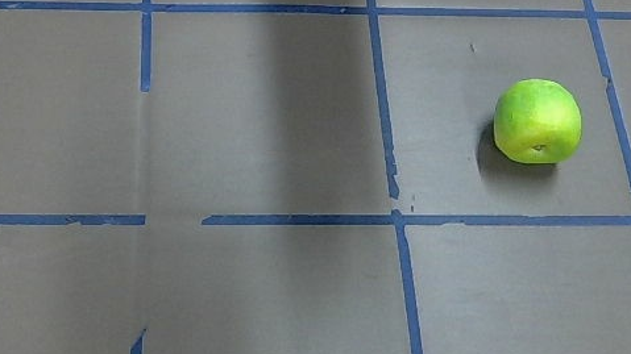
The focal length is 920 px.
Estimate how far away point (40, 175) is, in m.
0.87
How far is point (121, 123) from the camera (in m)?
0.90
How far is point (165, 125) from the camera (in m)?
0.90
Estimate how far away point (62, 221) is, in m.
0.84
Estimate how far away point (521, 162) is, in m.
0.90
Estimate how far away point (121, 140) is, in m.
0.89
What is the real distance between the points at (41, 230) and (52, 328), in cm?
9.0
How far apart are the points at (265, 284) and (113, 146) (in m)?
0.20
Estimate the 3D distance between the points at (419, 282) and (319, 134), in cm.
17.0
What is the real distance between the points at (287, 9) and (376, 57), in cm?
10.7
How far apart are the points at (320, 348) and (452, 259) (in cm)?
15.1
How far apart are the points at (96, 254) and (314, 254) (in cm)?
19.8
